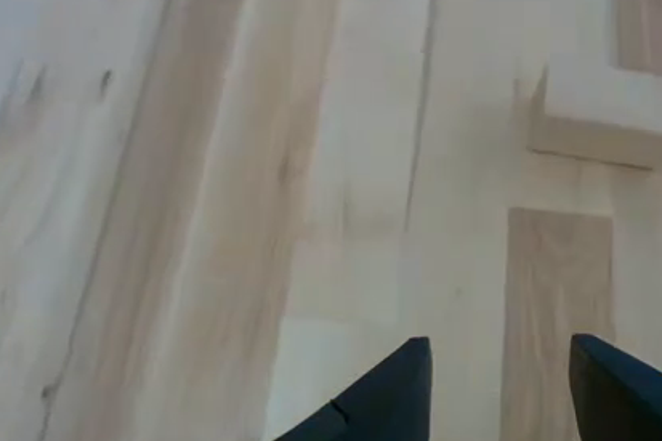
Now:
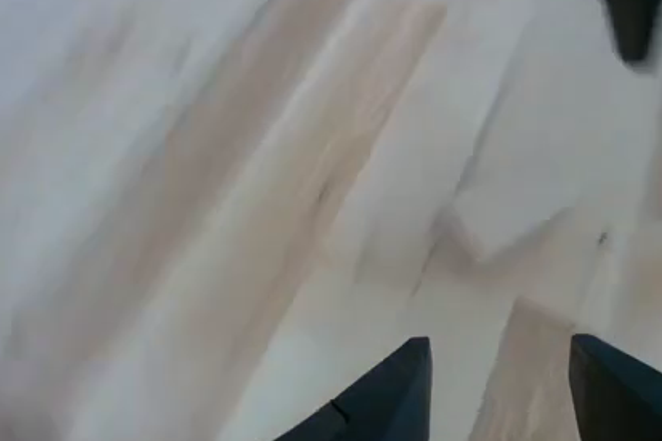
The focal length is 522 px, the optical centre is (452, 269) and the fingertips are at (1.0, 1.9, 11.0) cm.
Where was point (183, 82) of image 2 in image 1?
[114, 102]
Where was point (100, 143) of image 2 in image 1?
[62, 196]
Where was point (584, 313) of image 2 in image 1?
[585, 205]
